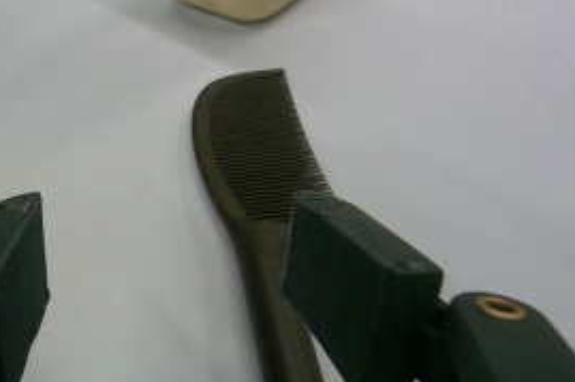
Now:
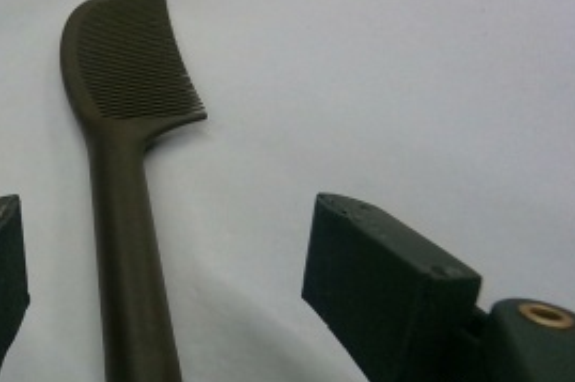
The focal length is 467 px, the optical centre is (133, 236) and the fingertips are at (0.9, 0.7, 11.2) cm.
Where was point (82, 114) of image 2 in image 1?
[223, 208]
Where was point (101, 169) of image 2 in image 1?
[252, 274]
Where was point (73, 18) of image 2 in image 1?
[202, 100]
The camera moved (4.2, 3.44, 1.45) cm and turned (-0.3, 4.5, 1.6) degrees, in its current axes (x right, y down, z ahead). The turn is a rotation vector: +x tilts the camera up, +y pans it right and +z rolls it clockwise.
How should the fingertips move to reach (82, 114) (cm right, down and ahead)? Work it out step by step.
Same point in image 1: (223, 208)
Lens distortion: small
Corrected for the turn = (223, 208) rotated by (0.3, -4.5, -1.6) degrees = (185, 204)
Disparity in x = 185 - 82 = 103 px
Pixels from centre = 185 - 133 = 52 px
Depth = (focal length * move right - pixels from centre * move ahead) / disparity = (467 * 4.2 - 52 * 1.45) / 103 = (1961.4 - 75.4) / 103 = 1886 / 103 = 18.3 cm
Right of the camera = (x - centre x) * depth / focal length = (82 - 133) * 18.3 / 467 = -2.0 cm
Down from the camera = (y - centre y) * depth / focal length = (114 - 236) * 18.3 / 467 = -4.8 cm
Offset = (right, down, depth) - fingertips = (-2.0, -4.8, 18.3) - (0.9, 0.7, 11.2) = (-2.9, -5.5, 7.1) cm
If I closed now, would that point be between the fingertips? no
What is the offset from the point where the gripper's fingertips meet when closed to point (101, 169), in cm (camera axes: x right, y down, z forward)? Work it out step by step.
Same point in image 1: (252, 274)
Lens distortion: small
Corrected for the turn = (252, 274) rotated by (0.3, -4.5, -1.6) degrees = (215, 268)
Disparity in x = 215 - 101 = 114 px
Pixels from centre = 215 - 133 = 82 px
Depth = (focal length * move right - pixels from centre * move ahead) / disparity = (467 * 4.2 - 82 * 1.45) / 114 = (1961.4 - 118.9) / 114 = 1842.5 / 114 = 16.2 cm
Right of the camera = (x - centre x) * depth / focal length = (101 - 133) * 16.2 / 467 = -1.1 cm
Down from the camera = (y - centre y) * depth / focal length = (169 - 236) * 16.2 / 467 = -2.3 cm
Offset = (right, down, depth) - fingertips = (-1.1, -2.3, 16.2) - (0.9, 0.7, 11.2) = (-2.0, -3.0, 5.0) cm
If I closed now, would that point be between the fingertips? no
